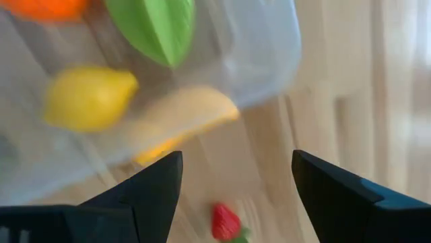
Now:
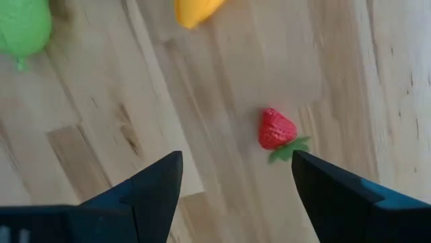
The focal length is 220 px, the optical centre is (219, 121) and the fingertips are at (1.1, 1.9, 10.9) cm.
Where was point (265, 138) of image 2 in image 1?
[217, 233]
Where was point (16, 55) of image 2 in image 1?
out of view
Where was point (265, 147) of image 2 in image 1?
[217, 239]
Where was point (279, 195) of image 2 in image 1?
out of view
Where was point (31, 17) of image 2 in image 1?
out of view
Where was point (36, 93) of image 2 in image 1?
out of view
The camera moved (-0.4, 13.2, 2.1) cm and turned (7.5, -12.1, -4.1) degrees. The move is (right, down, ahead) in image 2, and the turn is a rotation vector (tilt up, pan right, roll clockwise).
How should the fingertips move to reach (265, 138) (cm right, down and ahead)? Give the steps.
Same point in image 1: (217, 233)
Lens distortion: small
Corrected for the turn = (217, 233) rotated by (-7.5, 12.1, 4.1) degrees = (256, 276)
Disparity in y = 276 - 138 = 138 px
Pixels from centre = 276 - 121 = 155 px
Depth = (focal length * move down - pixels from centre * move ahead) / disparity = (220 * 13.2 - 155 * 2.1) / 138 = (2904 - 325.5) / 138 = 2578.5 / 138 = 18.7 cm
Right of the camera = (x - centre x) * depth / focal length = (265 - 219) * 18.7 / 220 = 3.9 cm
Down from the camera = (y - centre y) * depth / focal length = (138 - 121) * 18.7 / 220 = 1.4 cm
Offset = (right, down, depth) - fingertips = (3.9, 1.4, 18.7) - (1.1, 1.9, 10.9) = (2.8, -0.5, 7.8) cm
Is that point where the fingertips would close? no
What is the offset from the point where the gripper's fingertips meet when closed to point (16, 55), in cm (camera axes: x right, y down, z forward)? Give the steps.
Same point in image 1: out of view, so can't triangulate
Estimated depth ≈ 16.9 cm
Right of the camera ≈ -15.8 cm
Down from the camera ≈ -5.2 cm
Offset = (right, down, depth) - fingertips = (-15.8, -5.2, 16.9) - (1.1, 1.9, 10.9) = (-16.9, -7.1, 6.0) cm
Is that point where the fingertips would close? no
